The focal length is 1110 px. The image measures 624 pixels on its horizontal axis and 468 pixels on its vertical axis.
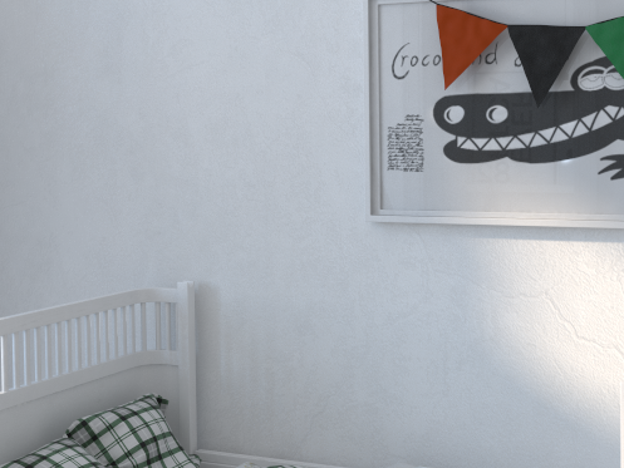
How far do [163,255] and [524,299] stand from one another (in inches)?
34.9

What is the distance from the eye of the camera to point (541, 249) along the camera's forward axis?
2.23 meters

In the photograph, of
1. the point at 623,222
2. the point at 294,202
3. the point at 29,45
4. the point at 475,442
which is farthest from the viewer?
the point at 29,45

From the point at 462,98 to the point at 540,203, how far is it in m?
0.27

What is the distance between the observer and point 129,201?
2.70 m

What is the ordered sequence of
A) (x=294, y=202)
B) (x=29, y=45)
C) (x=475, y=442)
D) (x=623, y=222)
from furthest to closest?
1. (x=29, y=45)
2. (x=294, y=202)
3. (x=475, y=442)
4. (x=623, y=222)

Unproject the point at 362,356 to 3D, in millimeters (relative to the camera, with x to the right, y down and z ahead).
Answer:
(111, 267, 2448)

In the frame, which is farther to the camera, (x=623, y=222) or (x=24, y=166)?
(x=24, y=166)

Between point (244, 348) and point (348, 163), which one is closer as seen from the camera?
point (348, 163)

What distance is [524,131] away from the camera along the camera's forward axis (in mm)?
2202

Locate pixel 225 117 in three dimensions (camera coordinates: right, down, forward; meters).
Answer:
(-0.20, -0.27, 2.56)

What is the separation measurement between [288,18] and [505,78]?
534 millimetres

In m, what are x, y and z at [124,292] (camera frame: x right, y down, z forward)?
(-0.42, 0.13, 2.58)

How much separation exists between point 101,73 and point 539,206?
1136 mm

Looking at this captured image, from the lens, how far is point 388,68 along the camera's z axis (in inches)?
91.7

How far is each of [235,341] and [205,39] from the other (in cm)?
70

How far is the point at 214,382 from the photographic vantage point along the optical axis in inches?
104

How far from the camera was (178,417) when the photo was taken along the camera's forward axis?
264cm

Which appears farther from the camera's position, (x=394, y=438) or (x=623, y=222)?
(x=394, y=438)

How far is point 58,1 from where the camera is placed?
2754mm

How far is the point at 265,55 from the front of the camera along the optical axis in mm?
2493

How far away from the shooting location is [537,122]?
7.17ft

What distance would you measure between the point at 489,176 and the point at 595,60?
318 mm
